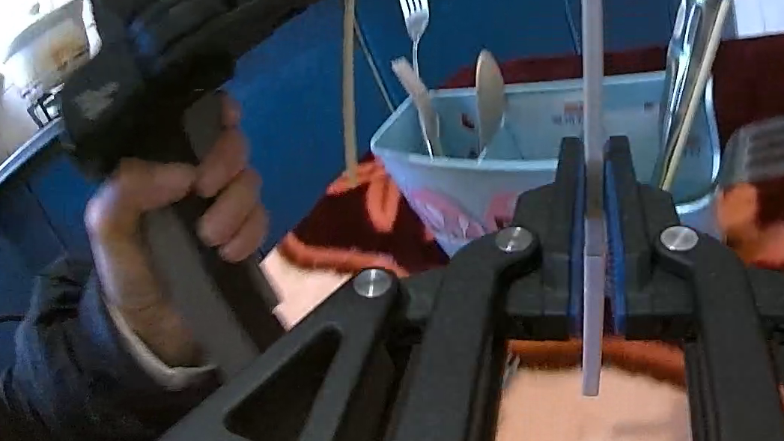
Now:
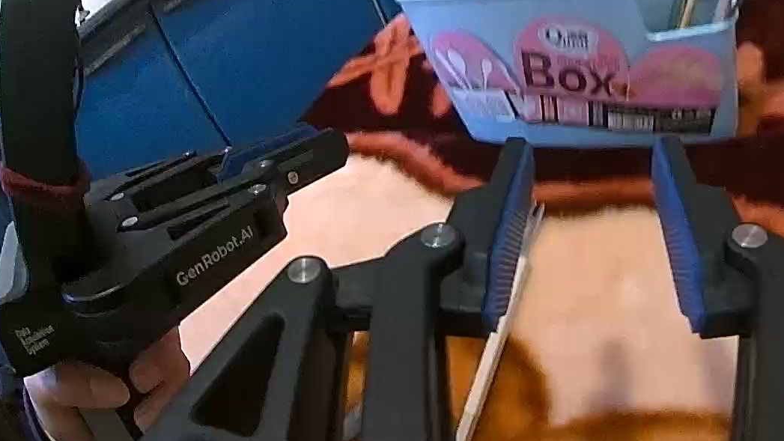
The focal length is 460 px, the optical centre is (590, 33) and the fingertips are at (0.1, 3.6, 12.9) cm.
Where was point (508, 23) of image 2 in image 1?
[480, 191]
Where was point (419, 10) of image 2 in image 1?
[394, 165]
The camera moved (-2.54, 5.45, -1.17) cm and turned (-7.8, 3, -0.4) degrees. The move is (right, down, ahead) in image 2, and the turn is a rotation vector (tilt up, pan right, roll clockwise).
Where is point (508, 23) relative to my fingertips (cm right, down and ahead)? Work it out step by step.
Same point in image 1: (480, 191)
Lens distortion: too large to triangulate
Depth by eye ≈ 23.5 cm
Right of the camera = (x − centre x) × depth ÷ focal length = (508 − 590) × 23.5 ÷ 460 = -4.2 cm
Down from the camera = (y − centre y) × depth ÷ focal length = (23 − 33) × 23.5 ÷ 460 = -0.5 cm
Offset = (right, down, depth) − fingertips = (-4.2, -0.5, 23.5) − (0.1, 3.6, 12.9) = (-4.3, -4.1, 10.6) cm
Between the fingers? no
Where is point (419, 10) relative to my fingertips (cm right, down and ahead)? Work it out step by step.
Same point in image 1: (394, 165)
Lens distortion: too large to triangulate
Depth by eye ≈ 25.1 cm
Right of the camera ≈ -9.8 cm
Down from the camera ≈ -1.3 cm
Offset = (right, down, depth) − fingertips = (-9.8, -1.3, 25.1) − (0.1, 3.6, 12.9) = (-9.9, -4.9, 12.2) cm
Between the fingers? no
